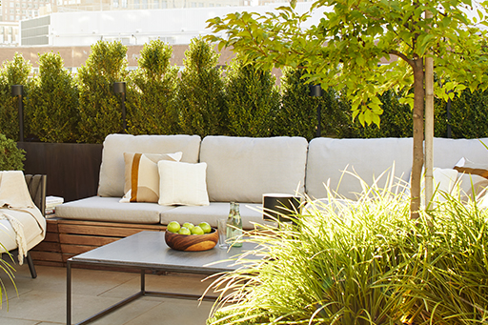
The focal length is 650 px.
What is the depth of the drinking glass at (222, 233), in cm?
387.3
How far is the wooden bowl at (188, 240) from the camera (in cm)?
352.7
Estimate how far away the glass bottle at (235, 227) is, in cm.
364.1
